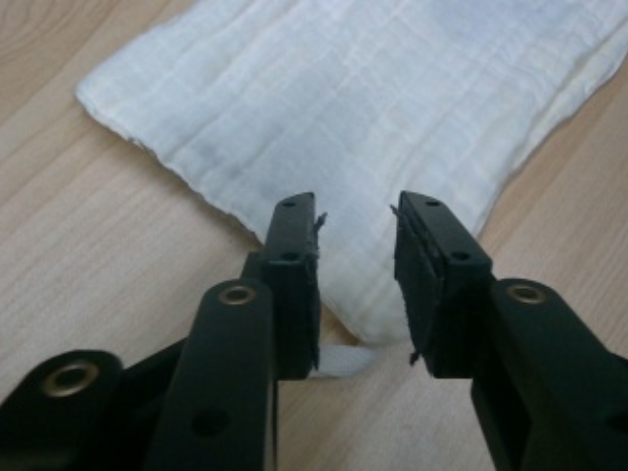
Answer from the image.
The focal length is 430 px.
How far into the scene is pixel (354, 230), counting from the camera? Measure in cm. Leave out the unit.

14.8

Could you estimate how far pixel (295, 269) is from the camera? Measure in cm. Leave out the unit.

7.7

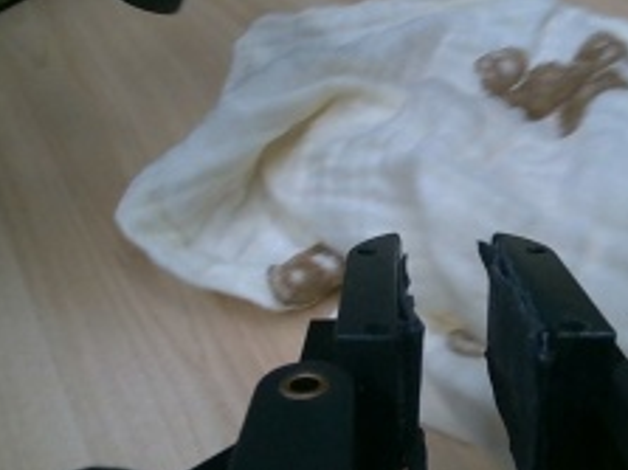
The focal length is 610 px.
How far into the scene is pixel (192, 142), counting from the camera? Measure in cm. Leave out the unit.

20.7

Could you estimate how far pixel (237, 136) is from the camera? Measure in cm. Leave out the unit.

20.4

